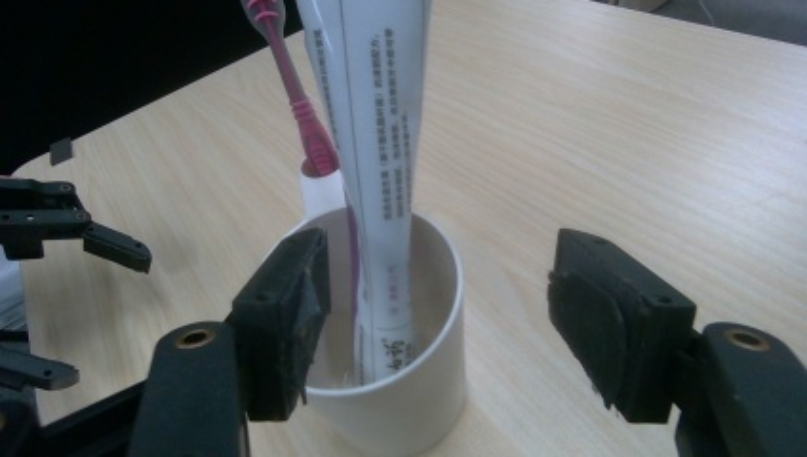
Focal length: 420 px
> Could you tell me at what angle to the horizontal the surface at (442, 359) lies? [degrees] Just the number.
89
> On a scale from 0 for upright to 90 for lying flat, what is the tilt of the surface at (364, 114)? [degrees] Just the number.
31
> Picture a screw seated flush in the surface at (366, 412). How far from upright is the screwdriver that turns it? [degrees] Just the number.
88
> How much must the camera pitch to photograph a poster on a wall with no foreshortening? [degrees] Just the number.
49
